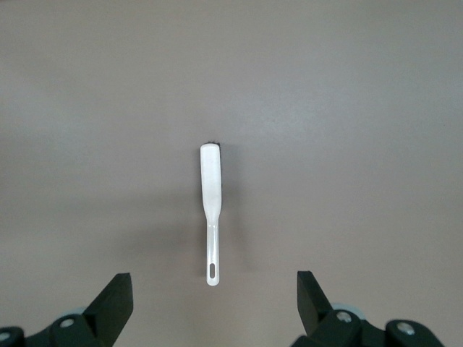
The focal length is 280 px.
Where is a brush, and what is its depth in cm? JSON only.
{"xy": [210, 196], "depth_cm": 57.0}
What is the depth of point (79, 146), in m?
0.61
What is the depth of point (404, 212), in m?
0.60
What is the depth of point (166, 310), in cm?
63.8
